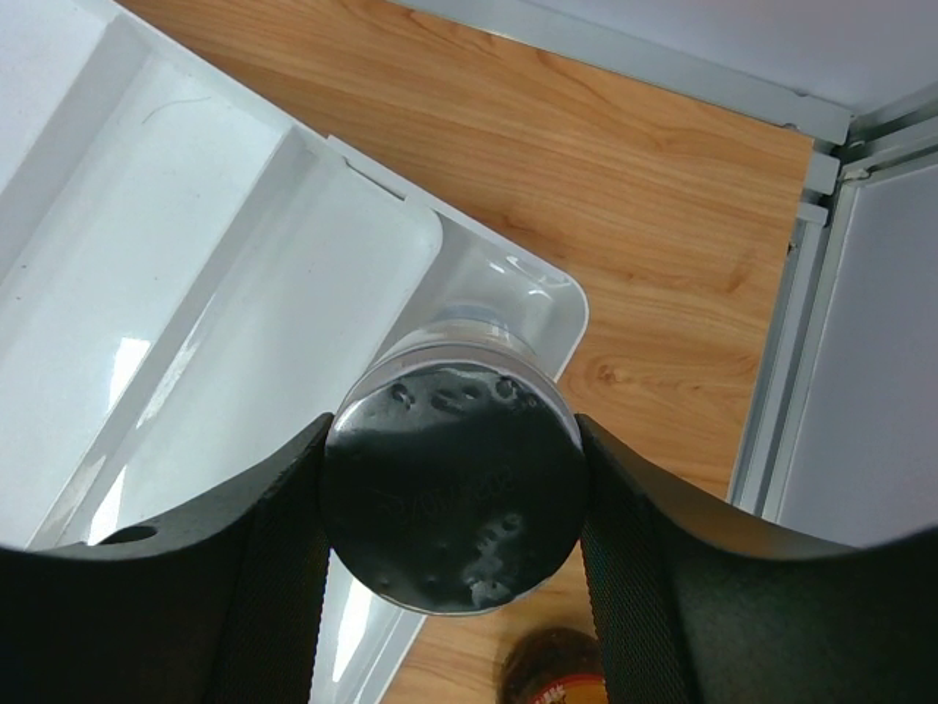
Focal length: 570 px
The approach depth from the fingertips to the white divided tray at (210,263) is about 104 millimetres.
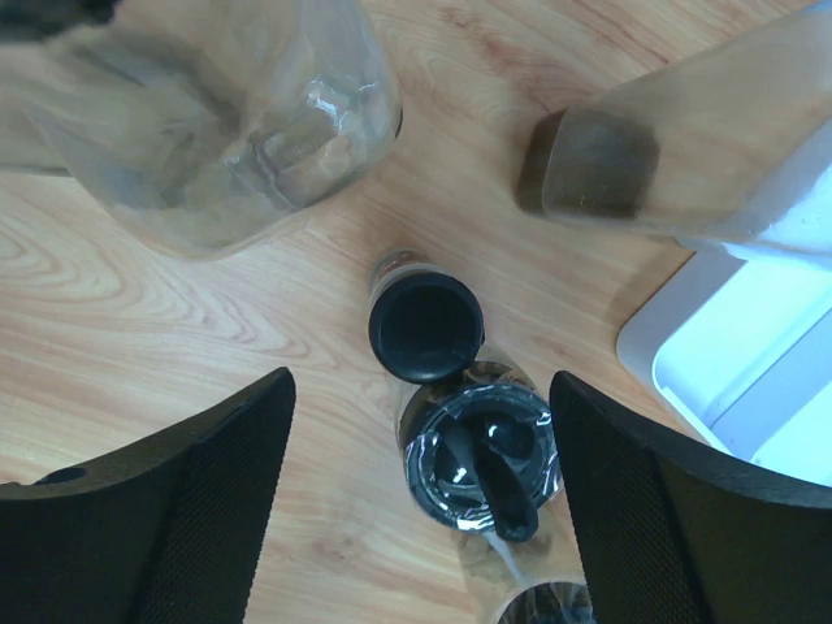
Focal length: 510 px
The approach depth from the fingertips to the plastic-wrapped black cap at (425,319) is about 34 millimetres.
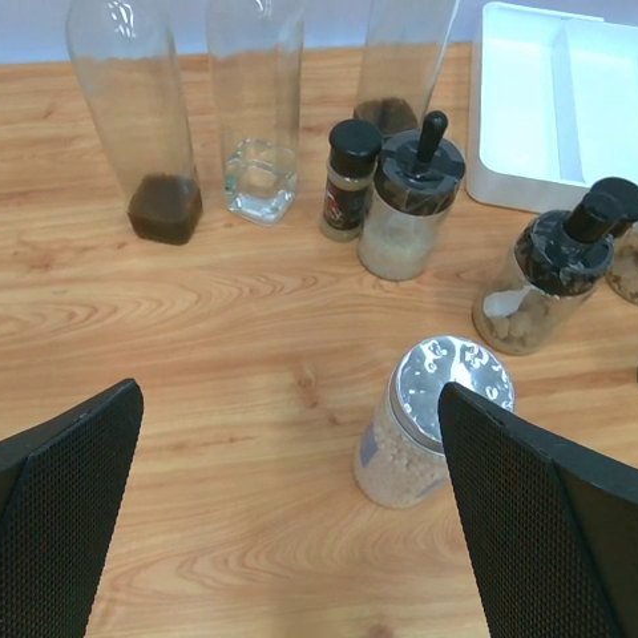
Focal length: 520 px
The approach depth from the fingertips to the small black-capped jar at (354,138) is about 272 millimetres.
